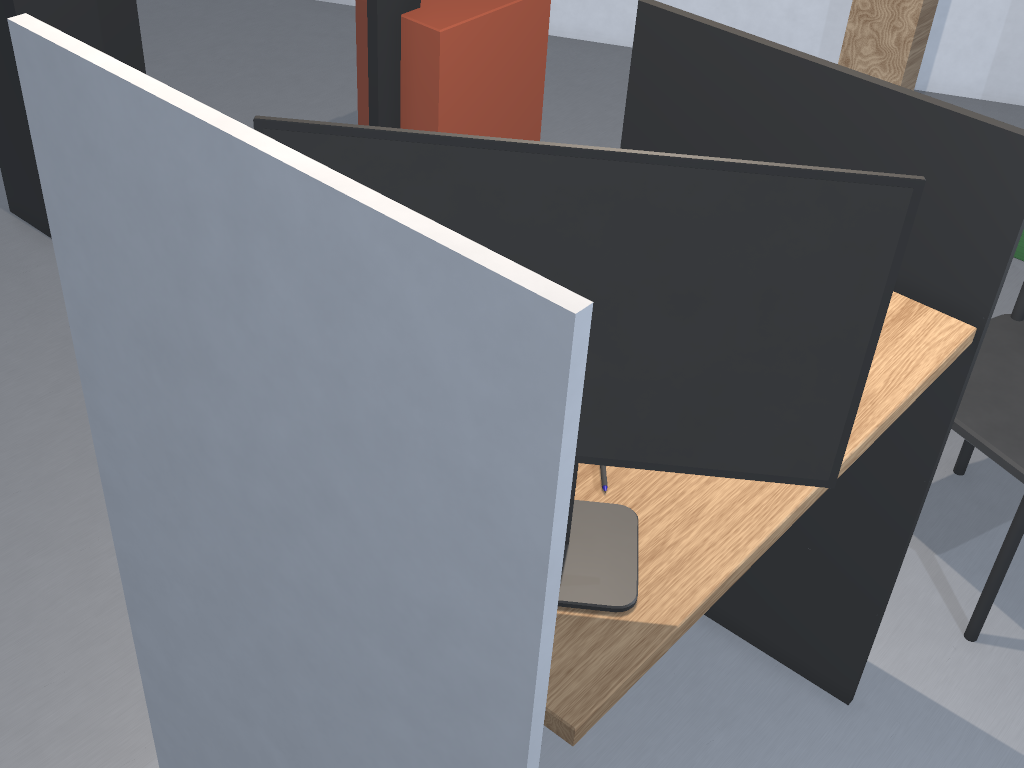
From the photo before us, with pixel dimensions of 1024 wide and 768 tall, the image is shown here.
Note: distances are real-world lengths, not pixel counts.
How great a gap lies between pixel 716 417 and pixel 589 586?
0.254 metres

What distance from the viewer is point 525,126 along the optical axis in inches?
140.38

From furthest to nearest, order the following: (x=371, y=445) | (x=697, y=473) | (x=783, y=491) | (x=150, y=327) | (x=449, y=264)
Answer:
(x=783, y=491) → (x=697, y=473) → (x=150, y=327) → (x=371, y=445) → (x=449, y=264)

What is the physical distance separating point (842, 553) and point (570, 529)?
99.7 cm

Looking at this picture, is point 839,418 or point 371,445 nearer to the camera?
point 371,445

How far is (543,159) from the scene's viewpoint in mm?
1138

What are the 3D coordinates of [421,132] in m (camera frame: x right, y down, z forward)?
(-0.083, -0.231, 1.136)

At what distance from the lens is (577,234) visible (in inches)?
46.61

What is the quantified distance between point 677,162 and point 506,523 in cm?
37.2

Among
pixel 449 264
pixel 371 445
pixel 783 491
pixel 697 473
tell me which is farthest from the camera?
pixel 783 491

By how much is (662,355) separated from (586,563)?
30.0cm

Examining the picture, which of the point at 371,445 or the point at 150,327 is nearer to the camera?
the point at 371,445

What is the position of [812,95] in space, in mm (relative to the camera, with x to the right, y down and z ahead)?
(459, -441, 1885)

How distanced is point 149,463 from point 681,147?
1.087 meters

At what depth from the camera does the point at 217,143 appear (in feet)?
3.415

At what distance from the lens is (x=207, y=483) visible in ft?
4.436

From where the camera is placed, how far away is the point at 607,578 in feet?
4.648

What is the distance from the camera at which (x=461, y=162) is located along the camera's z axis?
1.147 meters

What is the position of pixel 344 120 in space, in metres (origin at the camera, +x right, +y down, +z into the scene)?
(-0.583, -0.917, 4.294)

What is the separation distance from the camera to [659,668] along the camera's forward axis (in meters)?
2.484

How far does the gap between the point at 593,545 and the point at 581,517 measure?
0.157ft

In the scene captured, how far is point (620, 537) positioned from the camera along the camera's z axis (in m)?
1.470

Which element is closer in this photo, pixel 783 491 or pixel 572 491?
pixel 572 491
